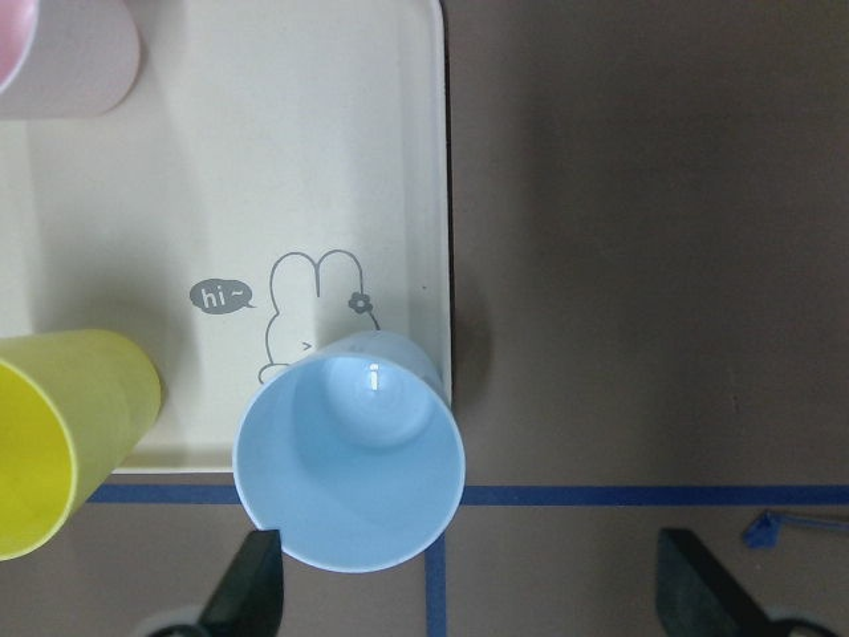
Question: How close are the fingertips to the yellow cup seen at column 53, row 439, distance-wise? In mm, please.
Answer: Around 206 millimetres to the yellow cup seen at column 53, row 439.

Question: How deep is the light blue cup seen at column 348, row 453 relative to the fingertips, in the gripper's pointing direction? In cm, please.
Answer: 10.4 centimetres.

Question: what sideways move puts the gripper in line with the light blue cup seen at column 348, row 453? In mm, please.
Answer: Around 47 millimetres to the left.

